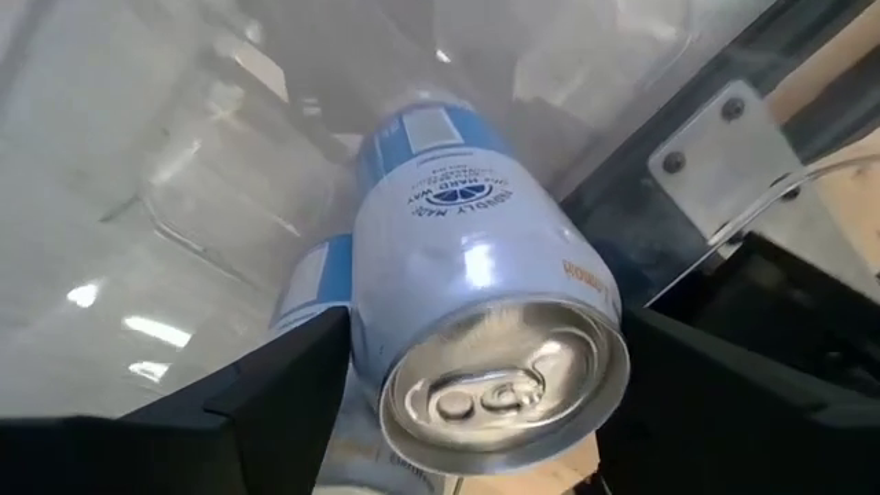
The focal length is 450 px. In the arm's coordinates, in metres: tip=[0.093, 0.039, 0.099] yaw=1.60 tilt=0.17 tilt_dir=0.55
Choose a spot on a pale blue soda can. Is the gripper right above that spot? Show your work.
Pale blue soda can: at (473, 261)
Spot straight below the gripper: (488, 324)
Offset right in the picture ~ -0.005 m
Offset up in the picture ~ 0.024 m
Picture right, in the arm's axes = (cos(yaw), sin(yaw)) = (cos(1.60), sin(1.60)) = (-0.029, 1.000)
Picture up, in the arm's axes = (-sin(yaw), cos(yaw)) = (-1.000, -0.029)
Move = offset right * picture right + offset up * picture up = -0.005 * (-0.029, 1.000) + 0.024 * (-1.000, -0.029) = (-0.024, -0.006) m
New position = tip + move = (0.093, 0.039) + (-0.024, -0.006) = (0.069, 0.033) m
Distance to move = sqrt((-0.024)**2 + (-0.006)**2) = 0.025 m
Lined up (within 0.02 m)? 0.025 >= 0.02, so no
